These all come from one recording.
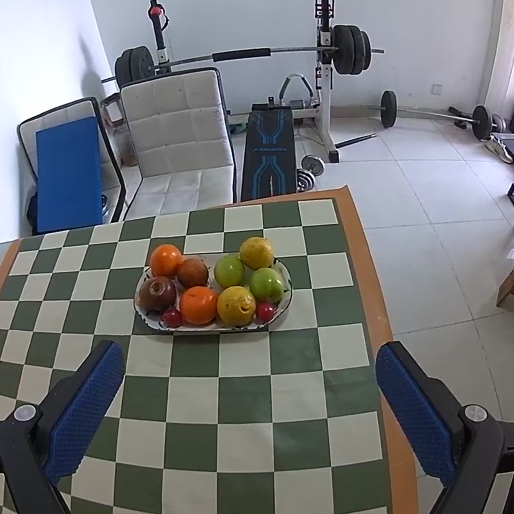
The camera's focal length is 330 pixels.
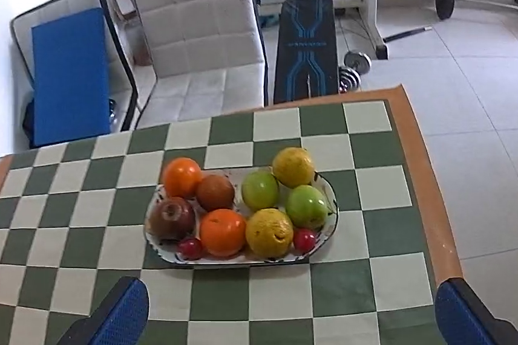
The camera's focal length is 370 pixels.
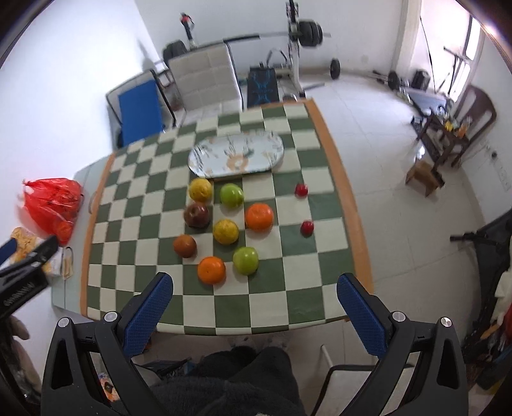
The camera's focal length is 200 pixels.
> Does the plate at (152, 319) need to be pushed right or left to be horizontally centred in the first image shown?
Right
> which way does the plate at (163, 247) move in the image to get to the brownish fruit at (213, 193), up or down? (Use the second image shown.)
Up
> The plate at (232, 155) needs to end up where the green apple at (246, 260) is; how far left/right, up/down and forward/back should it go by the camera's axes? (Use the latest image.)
48 mm to the right, 265 mm down and 156 mm back
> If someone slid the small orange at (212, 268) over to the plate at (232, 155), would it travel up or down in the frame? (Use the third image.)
Up
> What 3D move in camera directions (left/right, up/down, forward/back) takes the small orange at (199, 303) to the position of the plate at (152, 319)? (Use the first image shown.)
85 mm to the left, 34 mm down and 28 mm forward
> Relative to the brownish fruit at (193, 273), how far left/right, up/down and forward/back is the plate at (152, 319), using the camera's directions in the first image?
70 mm to the left, 76 mm down and 14 mm back
